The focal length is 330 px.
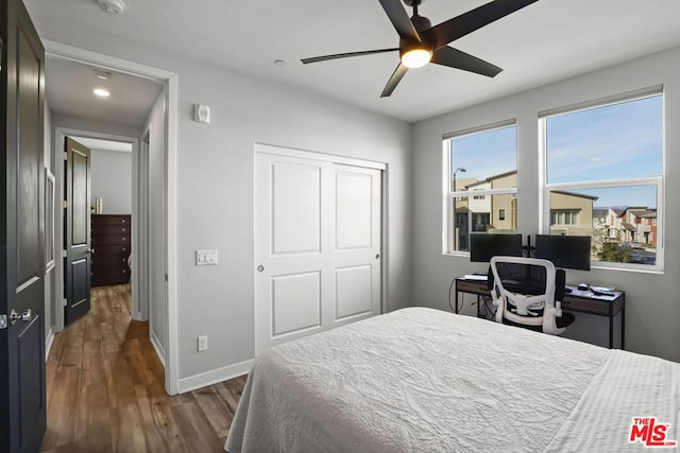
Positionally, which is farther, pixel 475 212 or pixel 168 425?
pixel 475 212

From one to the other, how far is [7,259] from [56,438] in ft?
4.19

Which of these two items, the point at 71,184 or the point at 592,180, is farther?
the point at 71,184

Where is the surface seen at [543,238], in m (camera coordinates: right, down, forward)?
(1.87, 0.11, 3.07)

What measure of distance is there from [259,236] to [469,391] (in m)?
2.23

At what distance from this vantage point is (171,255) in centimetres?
250

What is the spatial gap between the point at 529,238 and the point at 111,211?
7407 mm

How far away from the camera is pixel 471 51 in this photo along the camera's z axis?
2555 mm

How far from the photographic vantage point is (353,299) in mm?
3801

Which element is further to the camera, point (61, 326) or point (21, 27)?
point (61, 326)

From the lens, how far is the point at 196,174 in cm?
262

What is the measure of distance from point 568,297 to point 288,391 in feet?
8.17

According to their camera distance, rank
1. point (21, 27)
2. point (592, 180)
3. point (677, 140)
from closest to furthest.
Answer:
point (21, 27)
point (677, 140)
point (592, 180)

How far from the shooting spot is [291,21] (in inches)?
85.2

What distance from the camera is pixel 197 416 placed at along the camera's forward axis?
2217 millimetres

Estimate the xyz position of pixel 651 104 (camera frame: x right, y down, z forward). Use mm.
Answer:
(2526, -990, 2711)

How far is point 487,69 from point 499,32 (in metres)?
0.52

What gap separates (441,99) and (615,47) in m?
1.43

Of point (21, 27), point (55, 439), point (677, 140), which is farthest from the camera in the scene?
point (677, 140)

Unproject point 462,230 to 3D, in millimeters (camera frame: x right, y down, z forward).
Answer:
(1470, 51, 4008)

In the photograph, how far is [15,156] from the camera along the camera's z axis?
148 cm

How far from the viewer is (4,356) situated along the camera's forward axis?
141 centimetres

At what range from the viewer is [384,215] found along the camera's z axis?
161 inches
